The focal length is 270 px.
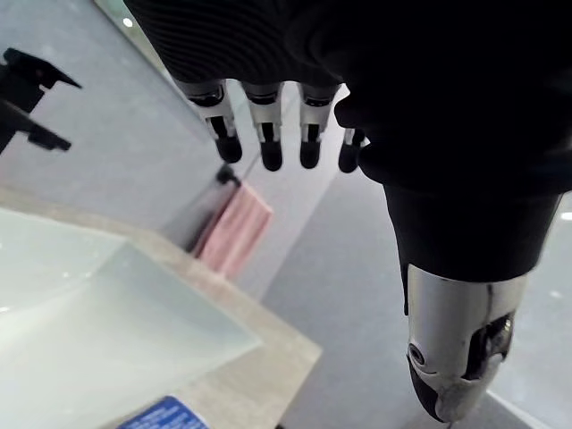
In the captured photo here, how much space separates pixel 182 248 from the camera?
28.76 inches

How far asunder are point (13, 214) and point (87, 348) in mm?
172

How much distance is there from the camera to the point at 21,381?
0.847 feet

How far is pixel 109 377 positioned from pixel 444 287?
37.2 cm

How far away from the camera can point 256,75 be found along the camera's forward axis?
0.229 feet

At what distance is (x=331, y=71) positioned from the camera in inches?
2.14

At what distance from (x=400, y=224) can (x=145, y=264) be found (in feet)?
1.52

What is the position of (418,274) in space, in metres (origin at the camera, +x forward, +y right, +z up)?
(0.068, 0.031, -0.013)

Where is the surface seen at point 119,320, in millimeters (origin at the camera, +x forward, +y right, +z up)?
(372, -244, -136)

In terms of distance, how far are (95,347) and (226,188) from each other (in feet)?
1.68

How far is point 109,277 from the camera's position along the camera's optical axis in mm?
410

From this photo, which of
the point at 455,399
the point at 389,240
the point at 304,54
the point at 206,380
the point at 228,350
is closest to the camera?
the point at 304,54

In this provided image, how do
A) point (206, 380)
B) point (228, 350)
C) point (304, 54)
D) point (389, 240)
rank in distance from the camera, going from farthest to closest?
point (389, 240), point (228, 350), point (206, 380), point (304, 54)

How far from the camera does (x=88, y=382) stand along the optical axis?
28.5 cm

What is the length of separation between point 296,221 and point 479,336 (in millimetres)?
1201

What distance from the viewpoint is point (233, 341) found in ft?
1.22

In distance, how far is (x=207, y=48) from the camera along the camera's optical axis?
60 mm

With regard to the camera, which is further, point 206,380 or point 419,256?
point 206,380

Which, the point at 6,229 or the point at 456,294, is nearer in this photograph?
the point at 456,294

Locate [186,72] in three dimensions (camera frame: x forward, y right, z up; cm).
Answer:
(7.0, -2.8, 3.9)

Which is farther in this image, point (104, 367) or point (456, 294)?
point (104, 367)

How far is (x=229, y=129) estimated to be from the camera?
0.14m

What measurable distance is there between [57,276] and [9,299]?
53 mm
